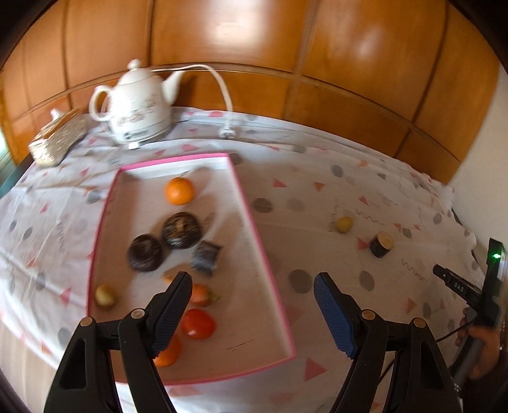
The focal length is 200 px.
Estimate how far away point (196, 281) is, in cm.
19.3
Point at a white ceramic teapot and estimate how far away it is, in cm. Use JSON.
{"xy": [137, 105], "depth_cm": 28.6}
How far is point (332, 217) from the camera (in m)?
0.29
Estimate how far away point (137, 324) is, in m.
0.06
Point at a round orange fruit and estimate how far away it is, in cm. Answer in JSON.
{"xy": [179, 190], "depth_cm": 23.7}
